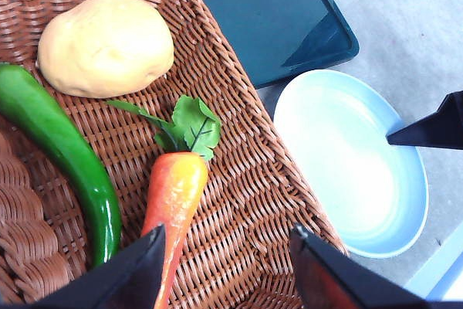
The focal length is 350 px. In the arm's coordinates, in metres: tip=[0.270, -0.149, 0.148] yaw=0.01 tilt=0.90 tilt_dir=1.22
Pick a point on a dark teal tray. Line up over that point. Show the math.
Dark teal tray: pixel (285, 28)
Going straight down, the gripper lands at: (151, 283)
Gap right in the image ≈ 0.132 m
Gap up in the image ≈ 0.293 m
Image right, in the arm's axes = (cos(yaw), sin(yaw)) = (cos(0.01), sin(0.01)) = (1.000, 0.010)
Image up, in the arm's axes = (-sin(yaw), cos(yaw)) = (-0.010, 1.000)
Move = gap right × image right + gap up × image up = 0.132 × (1.000, 0.010) + 0.293 × (-0.010, 1.000) = (0.129, 0.294) m
Goal = tip + move = (0.270, -0.149) + (0.129, 0.294) = (0.399, 0.145) m
Length of the move = √(0.129² + 0.294²) = 0.321 m
Lined up to begin with (within 0.02 m)? 0.321 ≥ 0.02, so no
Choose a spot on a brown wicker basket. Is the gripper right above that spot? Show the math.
Brown wicker basket: pixel (23, 191)
Going straight down, the gripper lands at: (151, 283)
Gap right in the image ≈ -0.086 m
Gap up in the image ≈ 0.043 m
Image right, in the arm's axes = (cos(yaw), sin(yaw)) = (cos(0.01), sin(0.01)) = (1.000, 0.010)
Image up, in the arm's axes = (-sin(yaw), cos(yaw)) = (-0.010, 1.000)
Move = gap right × image right + gap up × image up = -0.086 × (1.000, 0.010) + 0.043 × (-0.010, 1.000) = (-0.086, 0.042) m
Goal = tip + move = (0.270, -0.149) + (-0.086, 0.042) = (0.184, -0.107) m
Length of the move = √((-0.086)² + 0.042²) = 0.096 m
Lined up (within 0.02 m)? 0.096 ≥ 0.02, so no
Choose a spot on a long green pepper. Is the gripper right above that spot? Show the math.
Long green pepper: pixel (15, 93)
Going straight down, the gripper lands at: (151, 283)
Gap right in the image ≈ -0.102 m
Gap up in the image ≈ 0.102 m
Image right, in the arm's axes = (cos(yaw), sin(yaw)) = (cos(0.01), sin(0.01)) = (1.000, 0.010)
Image up, in the arm's axes = (-sin(yaw), cos(yaw)) = (-0.010, 1.000)
Move = gap right × image right + gap up × image up = -0.102 × (1.000, 0.010) + 0.102 × (-0.010, 1.000) = (-0.103, 0.101) m
Goal = tip + move = (0.270, -0.149) + (-0.103, 0.101) = (0.167, -0.048) m
Length of the move = √((-0.103)² + 0.101²) = 0.144 m
Lined up (within 0.02 m)? 0.144 ≥ 0.02, so no
